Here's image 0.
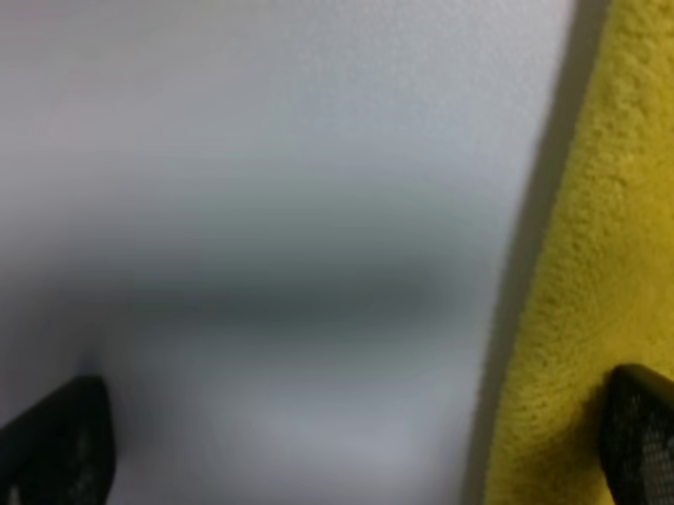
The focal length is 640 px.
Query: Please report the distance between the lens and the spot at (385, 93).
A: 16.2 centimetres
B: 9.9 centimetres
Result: B: 9.9 centimetres
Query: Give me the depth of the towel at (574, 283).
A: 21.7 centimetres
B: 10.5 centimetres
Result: B: 10.5 centimetres
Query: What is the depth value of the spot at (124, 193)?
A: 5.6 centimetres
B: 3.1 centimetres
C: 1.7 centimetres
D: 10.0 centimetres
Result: D: 10.0 centimetres
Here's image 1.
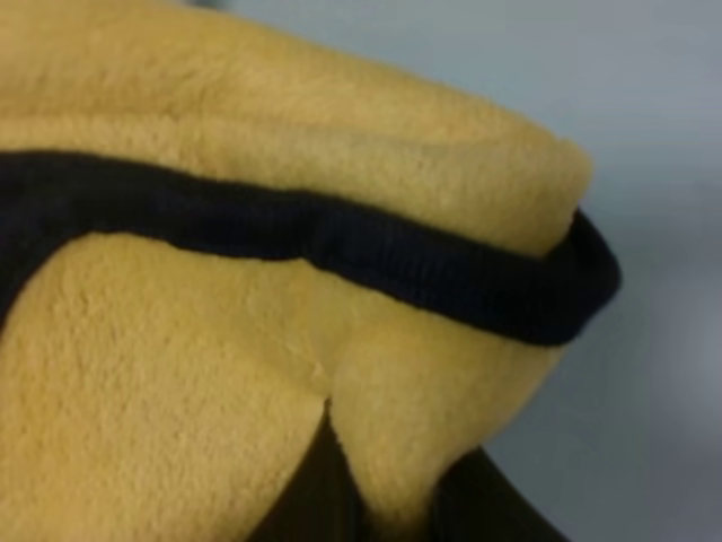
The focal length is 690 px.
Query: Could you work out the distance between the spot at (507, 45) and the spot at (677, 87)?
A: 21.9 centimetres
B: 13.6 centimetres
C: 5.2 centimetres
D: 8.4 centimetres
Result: C: 5.2 centimetres
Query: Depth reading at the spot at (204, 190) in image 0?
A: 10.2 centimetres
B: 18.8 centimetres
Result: A: 10.2 centimetres
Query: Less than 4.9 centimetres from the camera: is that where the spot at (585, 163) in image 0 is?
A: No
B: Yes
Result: A: No
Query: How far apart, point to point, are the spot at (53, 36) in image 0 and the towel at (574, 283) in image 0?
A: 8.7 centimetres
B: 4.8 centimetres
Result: A: 8.7 centimetres
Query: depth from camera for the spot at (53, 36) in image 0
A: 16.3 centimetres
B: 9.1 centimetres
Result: B: 9.1 centimetres
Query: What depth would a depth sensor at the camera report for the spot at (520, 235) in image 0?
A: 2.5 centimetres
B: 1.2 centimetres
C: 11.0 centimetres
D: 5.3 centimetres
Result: C: 11.0 centimetres
